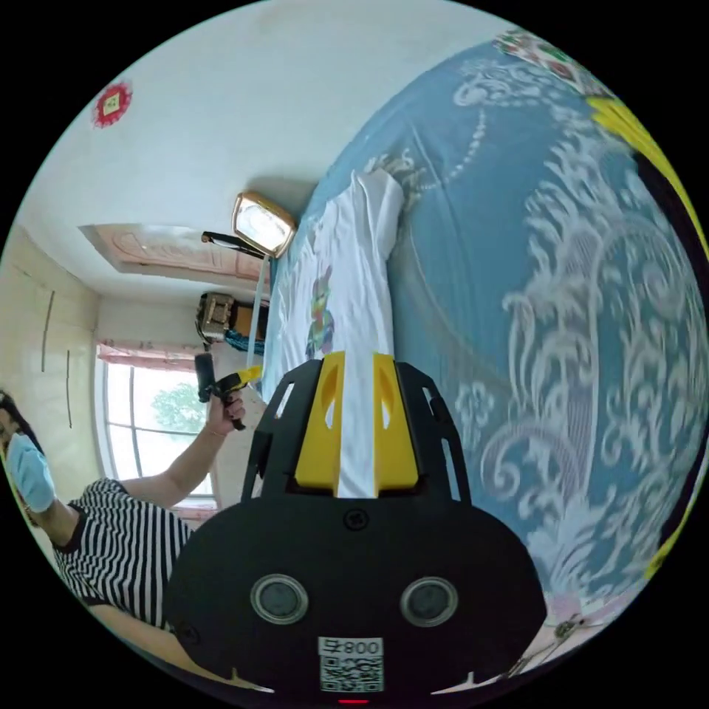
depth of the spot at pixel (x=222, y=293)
82.8 inches
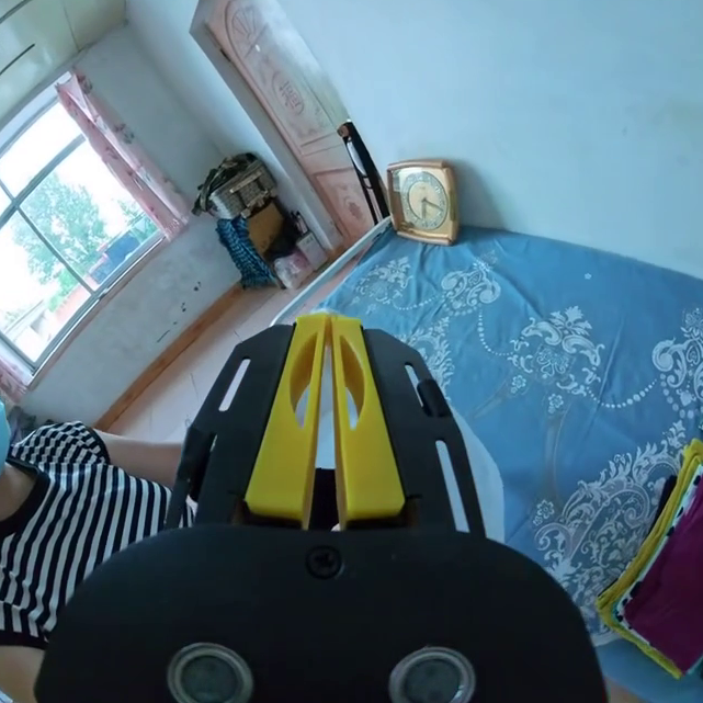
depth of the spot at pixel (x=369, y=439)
3.0 inches
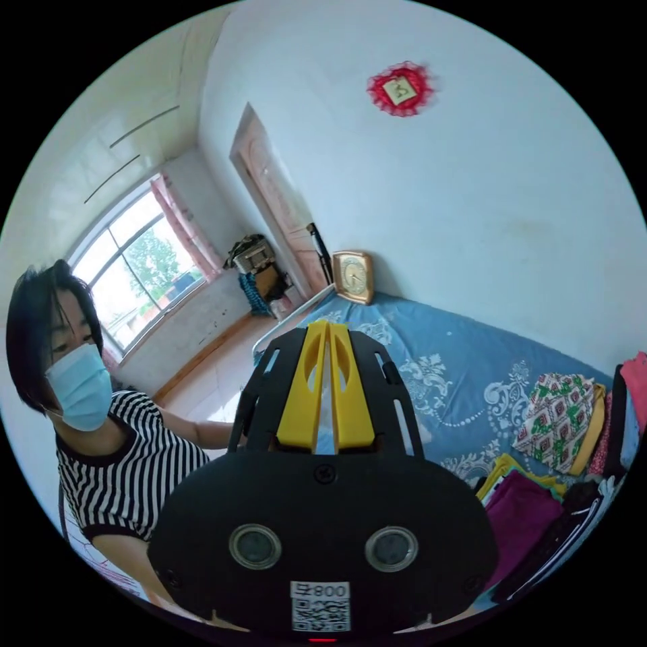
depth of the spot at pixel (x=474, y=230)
21.8 inches
